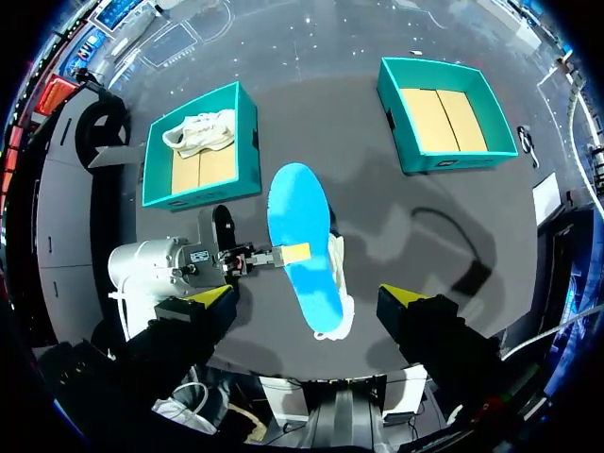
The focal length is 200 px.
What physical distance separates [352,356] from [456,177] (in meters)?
0.61

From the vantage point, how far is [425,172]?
478mm

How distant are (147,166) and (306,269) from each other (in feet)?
2.02

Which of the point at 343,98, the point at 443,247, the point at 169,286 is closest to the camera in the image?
the point at 169,286

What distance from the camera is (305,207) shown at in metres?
0.28

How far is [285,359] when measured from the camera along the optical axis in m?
0.51

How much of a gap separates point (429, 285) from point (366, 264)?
20.3 centimetres

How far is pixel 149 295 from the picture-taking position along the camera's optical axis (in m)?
0.23

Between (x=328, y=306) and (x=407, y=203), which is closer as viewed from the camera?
(x=328, y=306)

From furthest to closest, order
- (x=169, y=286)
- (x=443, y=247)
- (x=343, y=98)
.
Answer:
(x=343, y=98) → (x=443, y=247) → (x=169, y=286)

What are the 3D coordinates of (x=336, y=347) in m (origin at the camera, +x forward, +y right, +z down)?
(0.490, 0.088, 0.380)

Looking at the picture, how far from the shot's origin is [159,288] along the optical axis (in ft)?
0.76

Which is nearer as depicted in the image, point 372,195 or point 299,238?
point 299,238

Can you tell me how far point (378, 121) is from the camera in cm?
50.6

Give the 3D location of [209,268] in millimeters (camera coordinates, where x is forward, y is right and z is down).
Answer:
(238, -127, 68)

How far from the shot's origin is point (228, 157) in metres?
0.57

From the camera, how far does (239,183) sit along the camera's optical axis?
441 mm

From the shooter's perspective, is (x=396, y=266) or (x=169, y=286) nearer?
(x=169, y=286)

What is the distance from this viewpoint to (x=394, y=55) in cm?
50.4

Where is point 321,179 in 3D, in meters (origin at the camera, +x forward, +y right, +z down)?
(0.526, 0.040, -0.100)

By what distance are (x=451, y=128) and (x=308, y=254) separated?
0.59 metres

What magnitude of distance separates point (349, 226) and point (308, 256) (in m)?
0.27

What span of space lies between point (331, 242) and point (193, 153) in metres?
0.54
